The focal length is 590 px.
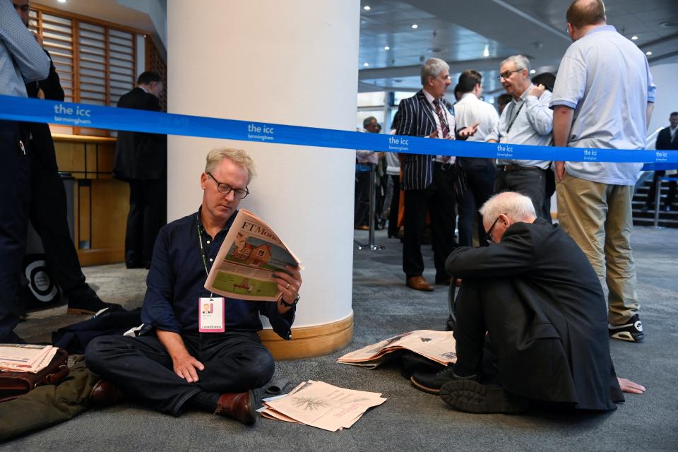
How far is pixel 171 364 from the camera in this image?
2.17m

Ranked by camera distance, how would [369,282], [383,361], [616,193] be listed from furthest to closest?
[369,282], [616,193], [383,361]

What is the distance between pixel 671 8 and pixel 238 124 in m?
10.5

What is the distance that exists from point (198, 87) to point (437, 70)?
2.26 metres

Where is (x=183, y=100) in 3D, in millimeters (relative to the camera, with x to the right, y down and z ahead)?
(-691, -559, 2635)

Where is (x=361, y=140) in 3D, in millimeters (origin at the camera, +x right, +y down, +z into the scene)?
(98, -377, 2596)

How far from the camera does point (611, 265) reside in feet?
10.6

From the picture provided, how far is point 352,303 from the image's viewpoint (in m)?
3.99

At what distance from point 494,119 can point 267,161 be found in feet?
9.81

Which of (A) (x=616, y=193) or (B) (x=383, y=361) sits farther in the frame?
(A) (x=616, y=193)

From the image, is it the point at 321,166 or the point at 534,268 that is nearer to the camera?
the point at 534,268

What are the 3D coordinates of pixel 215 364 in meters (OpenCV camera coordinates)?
(-0.44, 0.49, 2.09)

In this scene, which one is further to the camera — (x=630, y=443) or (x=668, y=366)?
(x=668, y=366)

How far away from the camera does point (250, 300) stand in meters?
2.19

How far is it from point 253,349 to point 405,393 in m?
0.65

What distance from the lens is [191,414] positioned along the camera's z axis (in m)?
2.04

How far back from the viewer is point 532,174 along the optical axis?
142 inches

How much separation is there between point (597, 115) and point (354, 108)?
4.24 ft

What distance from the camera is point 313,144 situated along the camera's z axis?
244 cm

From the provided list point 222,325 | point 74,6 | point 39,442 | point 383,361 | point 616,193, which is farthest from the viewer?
point 74,6

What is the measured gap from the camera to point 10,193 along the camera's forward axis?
2643 millimetres

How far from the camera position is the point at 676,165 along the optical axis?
141 inches

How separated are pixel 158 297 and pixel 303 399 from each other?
0.67 meters
